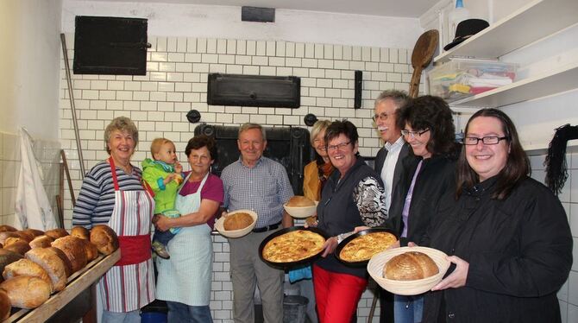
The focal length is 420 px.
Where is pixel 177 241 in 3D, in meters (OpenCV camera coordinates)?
(-0.85, 0.61, 3.23)

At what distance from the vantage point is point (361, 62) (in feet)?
14.2

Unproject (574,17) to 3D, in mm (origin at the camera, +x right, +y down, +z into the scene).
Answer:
(1601, -804, 2375)

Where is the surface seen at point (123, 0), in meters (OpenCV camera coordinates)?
(-1.59, -1.55, 4.09)

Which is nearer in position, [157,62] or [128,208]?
[128,208]

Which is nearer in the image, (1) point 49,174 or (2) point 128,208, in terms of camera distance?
(2) point 128,208

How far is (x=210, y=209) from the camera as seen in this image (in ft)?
10.6

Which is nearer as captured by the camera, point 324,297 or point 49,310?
point 49,310

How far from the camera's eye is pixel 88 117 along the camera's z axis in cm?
404

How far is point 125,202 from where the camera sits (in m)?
2.84

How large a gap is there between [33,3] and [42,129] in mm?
1041

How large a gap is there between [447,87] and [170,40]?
8.57 ft

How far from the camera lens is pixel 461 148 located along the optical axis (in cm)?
191

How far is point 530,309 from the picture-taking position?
1502 mm

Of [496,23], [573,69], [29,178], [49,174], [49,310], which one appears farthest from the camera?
[49,174]

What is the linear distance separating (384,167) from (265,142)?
117 centimetres

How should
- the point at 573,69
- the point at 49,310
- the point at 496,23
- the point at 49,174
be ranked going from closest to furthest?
the point at 49,310, the point at 573,69, the point at 496,23, the point at 49,174

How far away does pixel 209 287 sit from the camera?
10.9 feet

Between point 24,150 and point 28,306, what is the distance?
2099 millimetres

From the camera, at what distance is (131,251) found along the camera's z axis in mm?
2875

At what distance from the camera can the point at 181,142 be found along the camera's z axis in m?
4.11

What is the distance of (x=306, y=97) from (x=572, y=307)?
275cm

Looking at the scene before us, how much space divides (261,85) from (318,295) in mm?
2170
